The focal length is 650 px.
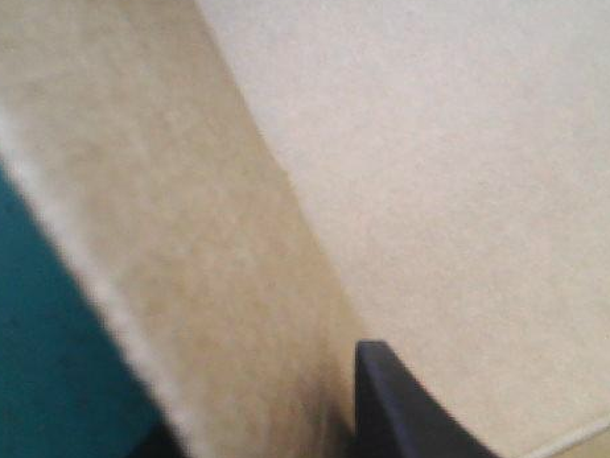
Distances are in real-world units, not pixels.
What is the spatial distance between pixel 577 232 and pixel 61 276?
0.152 m

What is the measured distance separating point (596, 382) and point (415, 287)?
61 millimetres

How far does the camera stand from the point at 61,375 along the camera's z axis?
7.79 inches

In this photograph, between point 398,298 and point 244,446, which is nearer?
point 244,446

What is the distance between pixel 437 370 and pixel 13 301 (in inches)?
5.05

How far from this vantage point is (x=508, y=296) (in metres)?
0.195

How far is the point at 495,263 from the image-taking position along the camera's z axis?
194mm

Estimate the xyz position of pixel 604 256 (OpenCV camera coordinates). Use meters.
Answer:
(0.087, 0.008, 0.193)

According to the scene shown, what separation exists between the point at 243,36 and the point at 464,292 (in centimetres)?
9.8

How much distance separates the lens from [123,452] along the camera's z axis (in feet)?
0.661

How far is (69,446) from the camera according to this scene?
200mm

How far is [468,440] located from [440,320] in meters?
0.113

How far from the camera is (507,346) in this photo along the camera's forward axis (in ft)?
0.648

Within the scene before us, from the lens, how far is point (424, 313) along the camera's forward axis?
7.69 inches

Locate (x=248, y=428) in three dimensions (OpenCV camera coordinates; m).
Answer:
(-0.007, 0.026, 0.084)

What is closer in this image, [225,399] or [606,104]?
[225,399]

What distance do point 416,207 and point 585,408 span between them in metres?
0.079

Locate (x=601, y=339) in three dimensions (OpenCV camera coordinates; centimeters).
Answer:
(8.7, 3.3, 19.6)

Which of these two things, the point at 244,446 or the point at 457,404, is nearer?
the point at 244,446

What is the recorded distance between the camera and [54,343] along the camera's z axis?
0.646 ft

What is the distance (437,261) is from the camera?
0.193 m
